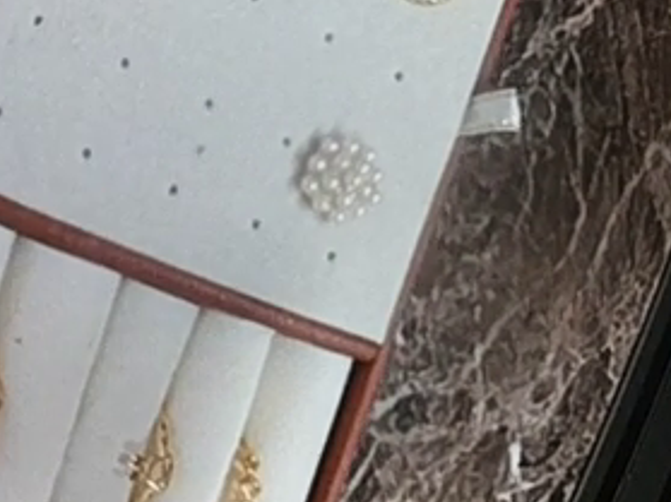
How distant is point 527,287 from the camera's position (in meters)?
0.19

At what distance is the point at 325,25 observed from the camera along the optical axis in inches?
5.24

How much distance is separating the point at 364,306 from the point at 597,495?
11.7 centimetres

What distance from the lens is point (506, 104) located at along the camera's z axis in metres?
0.17

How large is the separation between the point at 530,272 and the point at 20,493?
126 millimetres

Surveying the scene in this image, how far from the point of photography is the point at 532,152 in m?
0.19

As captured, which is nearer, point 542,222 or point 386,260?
point 386,260

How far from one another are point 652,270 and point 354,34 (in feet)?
0.41

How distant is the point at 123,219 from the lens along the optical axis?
12.2 centimetres

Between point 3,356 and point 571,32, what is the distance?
14.9cm

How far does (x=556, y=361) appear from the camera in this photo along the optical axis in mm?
202

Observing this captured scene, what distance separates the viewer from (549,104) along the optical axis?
191mm

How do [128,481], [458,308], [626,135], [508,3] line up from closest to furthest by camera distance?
[128,481]
[508,3]
[458,308]
[626,135]

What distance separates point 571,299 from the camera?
7.94 inches

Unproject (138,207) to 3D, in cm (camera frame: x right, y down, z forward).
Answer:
(-3.0, -0.6, 12.3)

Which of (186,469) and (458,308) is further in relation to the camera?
(458,308)

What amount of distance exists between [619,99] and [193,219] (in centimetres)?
12.7

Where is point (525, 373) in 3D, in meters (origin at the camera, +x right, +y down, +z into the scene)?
(0.046, 0.030, 0.197)

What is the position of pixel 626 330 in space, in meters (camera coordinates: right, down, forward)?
(0.078, 0.023, 0.215)

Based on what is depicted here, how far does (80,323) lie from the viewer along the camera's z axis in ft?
0.39

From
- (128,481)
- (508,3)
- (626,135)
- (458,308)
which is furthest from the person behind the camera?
(626,135)

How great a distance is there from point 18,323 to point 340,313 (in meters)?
0.05
